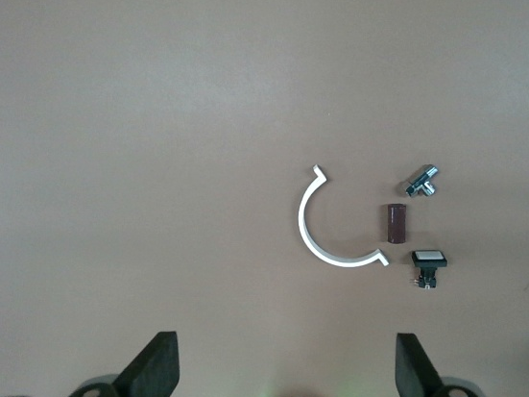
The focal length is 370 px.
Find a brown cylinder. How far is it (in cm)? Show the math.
Pixel: (396, 209)
Edge pixels: (396, 204), (396, 243)
Span in pixels = 243 - 204 = 39 px
Physical span ~ 6.4 cm
Depth = focal length * physical span / span in pixels = 370 * 6.4 / 39 = 60.7 cm
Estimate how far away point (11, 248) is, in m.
0.68
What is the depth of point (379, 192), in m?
0.61
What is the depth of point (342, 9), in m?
0.55
